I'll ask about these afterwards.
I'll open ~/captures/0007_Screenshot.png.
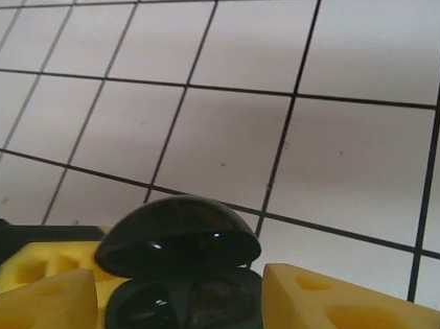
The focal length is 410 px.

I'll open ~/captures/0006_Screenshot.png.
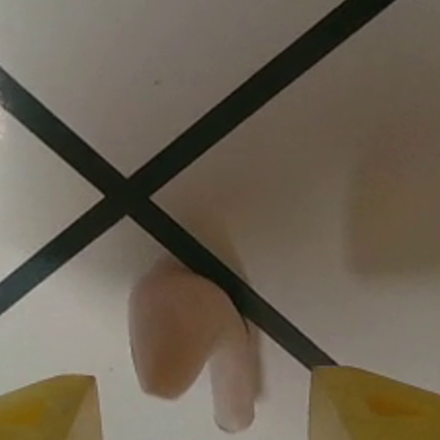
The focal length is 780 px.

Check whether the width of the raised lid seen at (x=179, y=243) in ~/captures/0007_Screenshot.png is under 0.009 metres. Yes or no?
No.
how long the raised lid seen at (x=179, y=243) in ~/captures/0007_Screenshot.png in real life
Roughly 0.043 metres.
